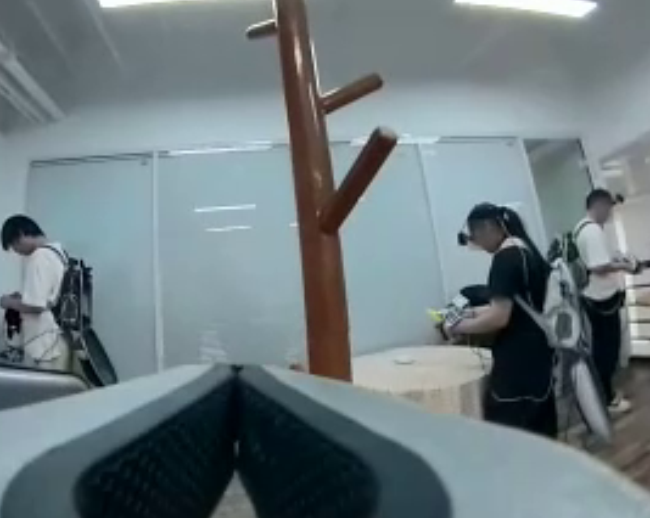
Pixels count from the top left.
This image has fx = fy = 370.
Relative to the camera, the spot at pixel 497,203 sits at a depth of 3.1 m.
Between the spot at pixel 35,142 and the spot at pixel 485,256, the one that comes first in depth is the spot at pixel 35,142.
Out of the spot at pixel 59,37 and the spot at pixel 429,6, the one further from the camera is the spot at pixel 429,6.
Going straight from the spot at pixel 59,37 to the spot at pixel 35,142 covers 0.9 m.
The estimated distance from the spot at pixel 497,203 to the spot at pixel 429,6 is 1.8 m.
